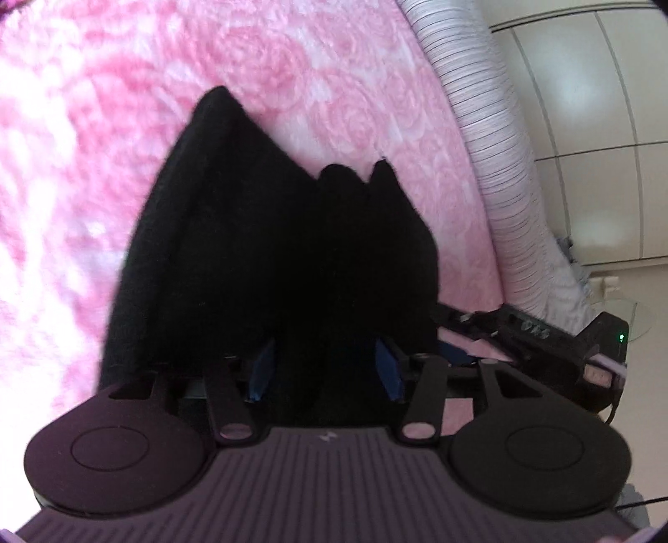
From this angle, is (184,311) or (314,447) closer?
(314,447)

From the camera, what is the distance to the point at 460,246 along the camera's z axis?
0.484 m

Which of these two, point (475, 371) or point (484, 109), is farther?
point (484, 109)

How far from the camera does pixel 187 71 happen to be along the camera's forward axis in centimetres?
15.2

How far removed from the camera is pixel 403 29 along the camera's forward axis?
1.419 ft

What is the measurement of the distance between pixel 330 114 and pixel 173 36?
0.519 feet

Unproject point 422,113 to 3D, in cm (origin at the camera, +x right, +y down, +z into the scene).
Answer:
(14.6, -23.5, 42.4)

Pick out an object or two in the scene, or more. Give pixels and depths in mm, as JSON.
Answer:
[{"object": "pink rose-patterned blanket", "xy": [105, 125], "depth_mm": 115}, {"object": "striped white bolster", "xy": [501, 146], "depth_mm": 519}, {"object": "folded black garment", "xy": [272, 251], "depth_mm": 175}]

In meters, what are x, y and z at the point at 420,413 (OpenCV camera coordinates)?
(0.022, 0.035, 0.066)

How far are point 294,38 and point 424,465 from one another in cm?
31.4

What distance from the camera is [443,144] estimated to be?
0.469 metres

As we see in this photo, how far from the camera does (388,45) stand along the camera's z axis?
379mm

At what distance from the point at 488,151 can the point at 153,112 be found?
59.1cm

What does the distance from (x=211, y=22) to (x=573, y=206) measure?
234.8 cm

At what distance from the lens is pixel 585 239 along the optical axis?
171.0cm

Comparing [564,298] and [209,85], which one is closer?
[209,85]

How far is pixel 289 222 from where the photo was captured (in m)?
0.186

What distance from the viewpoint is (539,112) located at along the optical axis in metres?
1.455
